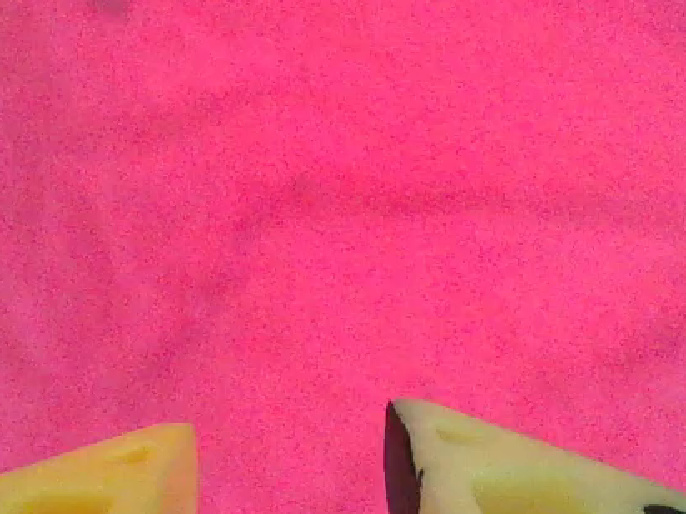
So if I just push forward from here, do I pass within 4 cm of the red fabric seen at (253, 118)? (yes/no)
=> Yes
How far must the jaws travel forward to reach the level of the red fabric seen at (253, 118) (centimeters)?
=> The red fabric seen at (253, 118) is 10.7 cm ahead.
